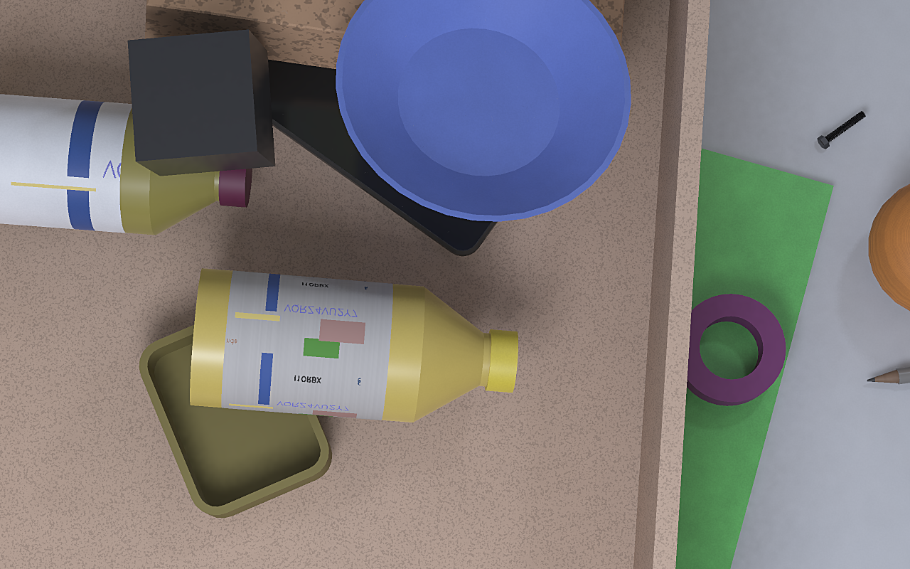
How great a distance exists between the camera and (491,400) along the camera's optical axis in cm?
113.8

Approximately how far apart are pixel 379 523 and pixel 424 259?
13.7 centimetres

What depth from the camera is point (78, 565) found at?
112.6 centimetres

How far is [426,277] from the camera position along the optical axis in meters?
1.15

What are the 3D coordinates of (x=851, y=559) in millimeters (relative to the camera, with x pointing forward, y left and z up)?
(1131, -200, -139)

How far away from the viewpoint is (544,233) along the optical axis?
115.2 cm

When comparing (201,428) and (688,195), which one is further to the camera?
(201,428)

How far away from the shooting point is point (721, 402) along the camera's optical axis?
1.13 metres

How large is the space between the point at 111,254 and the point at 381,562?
21.0 centimetres

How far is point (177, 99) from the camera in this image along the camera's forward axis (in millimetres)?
1039

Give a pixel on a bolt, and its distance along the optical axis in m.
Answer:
(839,130), 1.161 m

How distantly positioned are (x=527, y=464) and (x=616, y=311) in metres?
0.09

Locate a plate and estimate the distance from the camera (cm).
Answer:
[484,101], 106.9 cm

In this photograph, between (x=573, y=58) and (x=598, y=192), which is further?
(x=598, y=192)

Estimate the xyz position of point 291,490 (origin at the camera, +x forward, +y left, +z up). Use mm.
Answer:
(1129, 83, -104)

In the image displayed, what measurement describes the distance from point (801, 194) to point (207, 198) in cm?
30.5

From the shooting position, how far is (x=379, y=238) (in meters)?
1.15

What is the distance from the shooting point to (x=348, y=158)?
1150 millimetres
